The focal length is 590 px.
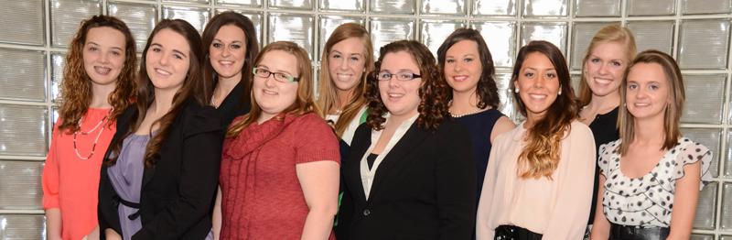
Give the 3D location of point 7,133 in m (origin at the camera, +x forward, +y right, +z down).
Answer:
(3.38, -2.06, 0.08)

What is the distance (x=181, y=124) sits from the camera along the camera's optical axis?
2041 millimetres

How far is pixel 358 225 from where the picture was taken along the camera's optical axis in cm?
214

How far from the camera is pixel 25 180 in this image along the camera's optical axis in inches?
134

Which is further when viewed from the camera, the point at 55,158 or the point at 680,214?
the point at 55,158

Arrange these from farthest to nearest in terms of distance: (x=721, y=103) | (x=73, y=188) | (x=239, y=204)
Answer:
(x=721, y=103) > (x=73, y=188) > (x=239, y=204)

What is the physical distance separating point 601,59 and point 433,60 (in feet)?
3.39

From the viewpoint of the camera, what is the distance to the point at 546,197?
214cm

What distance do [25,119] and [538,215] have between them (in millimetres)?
2905

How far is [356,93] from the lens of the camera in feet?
9.39

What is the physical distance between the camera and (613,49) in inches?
108

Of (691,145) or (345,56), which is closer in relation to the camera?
(691,145)

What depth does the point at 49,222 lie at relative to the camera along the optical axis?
2705mm

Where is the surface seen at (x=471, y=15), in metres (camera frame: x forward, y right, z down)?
(3.71, 0.67, -0.66)

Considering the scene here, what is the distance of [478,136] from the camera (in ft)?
8.52

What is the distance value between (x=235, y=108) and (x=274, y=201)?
0.83m

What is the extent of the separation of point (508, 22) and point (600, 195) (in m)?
1.62

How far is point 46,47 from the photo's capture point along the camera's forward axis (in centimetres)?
342

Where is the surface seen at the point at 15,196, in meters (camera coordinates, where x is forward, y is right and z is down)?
(3.39, -2.02, 0.44)

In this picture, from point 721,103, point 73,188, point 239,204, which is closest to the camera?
point 239,204

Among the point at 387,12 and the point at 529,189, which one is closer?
the point at 529,189

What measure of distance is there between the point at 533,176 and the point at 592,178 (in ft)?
0.70

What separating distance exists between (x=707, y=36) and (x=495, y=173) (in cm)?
194
